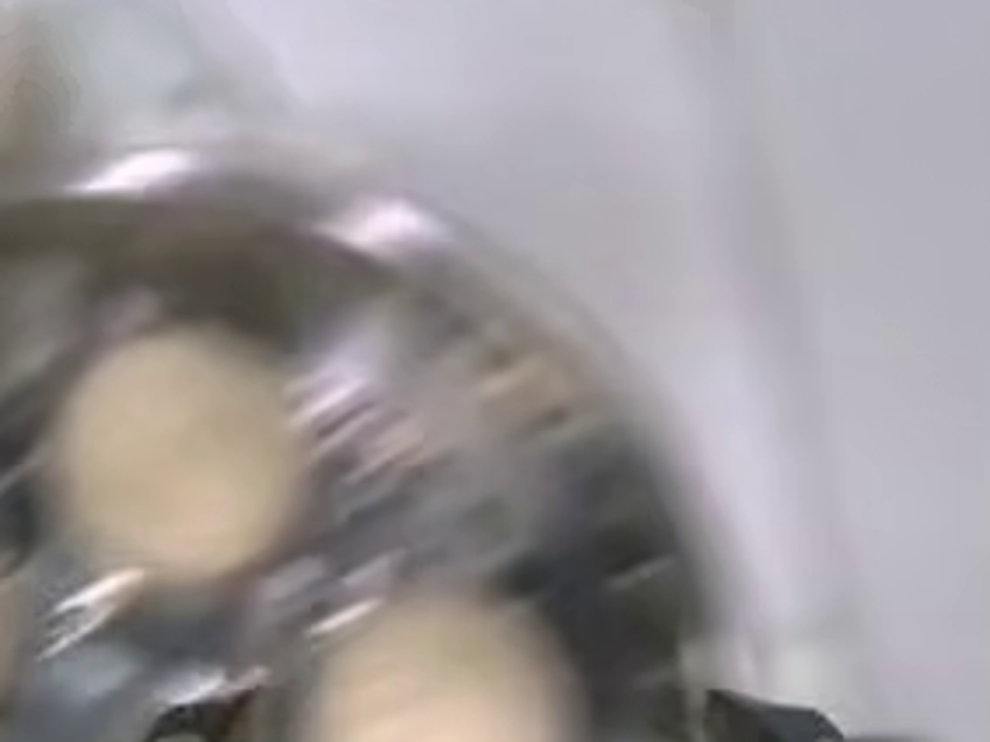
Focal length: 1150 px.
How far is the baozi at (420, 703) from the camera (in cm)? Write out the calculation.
Real span ≈ 7.2 cm
Edge pixels: (313, 703), (575, 703)
Apparent span = 575 − 313 = 262 px
Distance from the camera = focal length × real span ÷ apparent span = 1150 × 7.2 ÷ 262 = 31.6 cm
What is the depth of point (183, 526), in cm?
33.3
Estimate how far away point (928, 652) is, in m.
0.515
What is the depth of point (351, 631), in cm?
32.9
